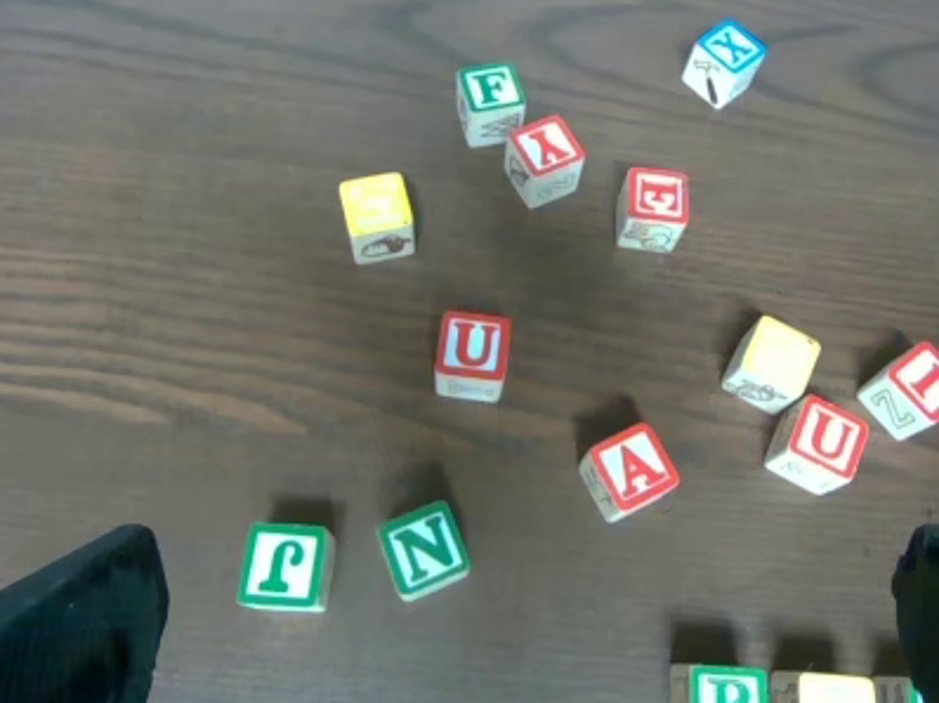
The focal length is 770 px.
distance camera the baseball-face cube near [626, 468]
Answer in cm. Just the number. 31.9
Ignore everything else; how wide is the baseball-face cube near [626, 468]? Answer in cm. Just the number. 3.5
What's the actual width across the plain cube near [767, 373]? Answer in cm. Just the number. 3.3
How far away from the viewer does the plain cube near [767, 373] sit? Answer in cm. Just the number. 34.5
